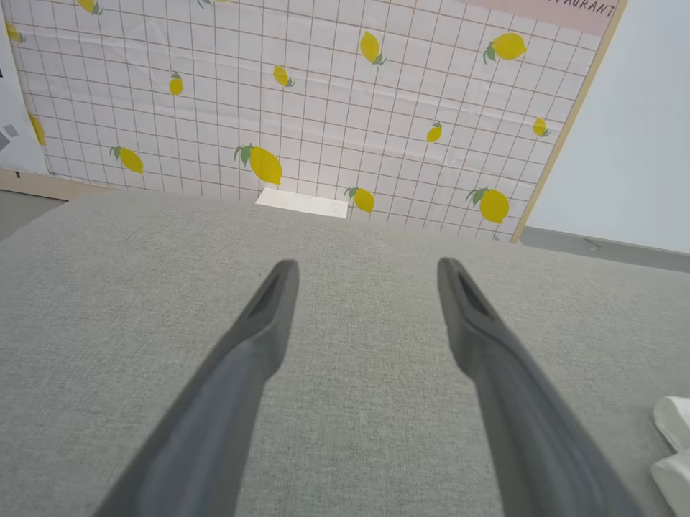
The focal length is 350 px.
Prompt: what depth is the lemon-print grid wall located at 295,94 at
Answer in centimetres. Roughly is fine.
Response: 78 cm.

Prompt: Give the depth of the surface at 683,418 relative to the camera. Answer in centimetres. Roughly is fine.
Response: Maybe 21 cm.

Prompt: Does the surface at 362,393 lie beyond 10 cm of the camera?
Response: yes

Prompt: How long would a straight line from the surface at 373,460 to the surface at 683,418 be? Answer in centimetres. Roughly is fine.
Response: Around 20 cm, point to point.

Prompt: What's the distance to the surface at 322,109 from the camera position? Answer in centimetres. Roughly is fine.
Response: Its depth is about 80 cm.

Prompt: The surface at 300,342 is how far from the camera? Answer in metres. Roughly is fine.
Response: 0.24 m.

